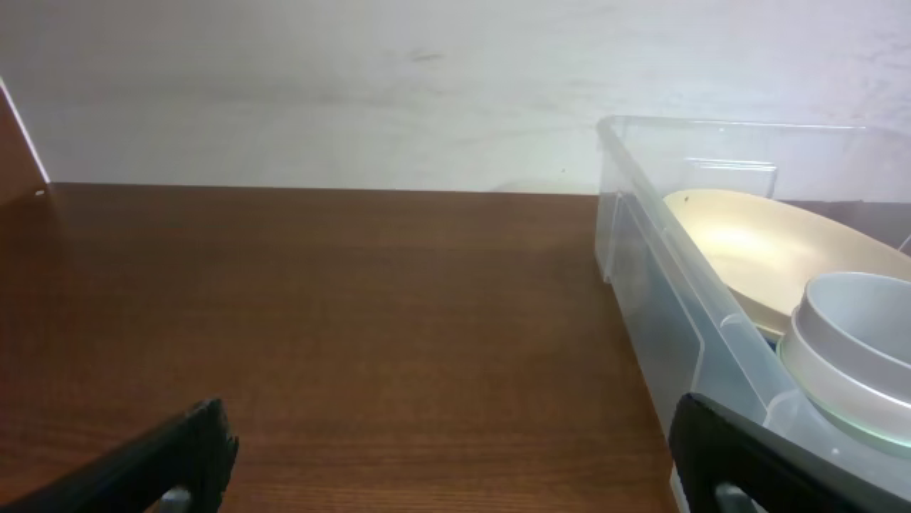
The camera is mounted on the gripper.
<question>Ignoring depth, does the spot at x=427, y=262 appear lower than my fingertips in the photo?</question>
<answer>No.</answer>
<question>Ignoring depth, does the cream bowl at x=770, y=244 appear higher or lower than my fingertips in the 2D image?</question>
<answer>In the 2D image, the cream bowl at x=770, y=244 appears higher than the fingertips.</answer>
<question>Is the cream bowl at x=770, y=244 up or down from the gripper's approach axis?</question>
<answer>The gripper should go down.</answer>
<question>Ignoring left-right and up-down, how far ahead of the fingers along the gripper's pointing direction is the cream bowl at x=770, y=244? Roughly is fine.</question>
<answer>Around 0.31 m to go.</answer>
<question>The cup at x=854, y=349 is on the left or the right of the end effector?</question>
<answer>Hmm, right.</answer>
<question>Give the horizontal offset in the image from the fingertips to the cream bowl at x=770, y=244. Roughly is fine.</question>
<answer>About 0.29 m to the right.</answer>
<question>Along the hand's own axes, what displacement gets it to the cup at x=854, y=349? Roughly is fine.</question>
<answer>It's 0.17 m to the right, 0.05 m down and 0.08 m forward in the gripper's frame.</answer>
